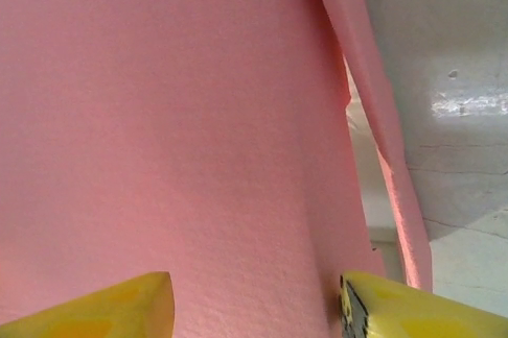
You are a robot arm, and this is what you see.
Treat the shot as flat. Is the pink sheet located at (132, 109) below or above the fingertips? above
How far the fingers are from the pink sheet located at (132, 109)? 5.8 centimetres
